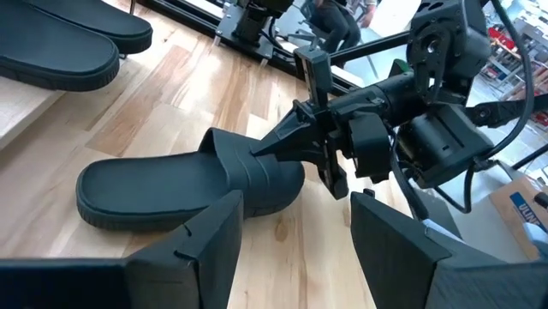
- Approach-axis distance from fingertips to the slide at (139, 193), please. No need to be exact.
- 14 centimeters.
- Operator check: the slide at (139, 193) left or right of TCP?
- Left.
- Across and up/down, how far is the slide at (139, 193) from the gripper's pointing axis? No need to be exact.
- Left by 14 centimeters and down by 7 centimeters.
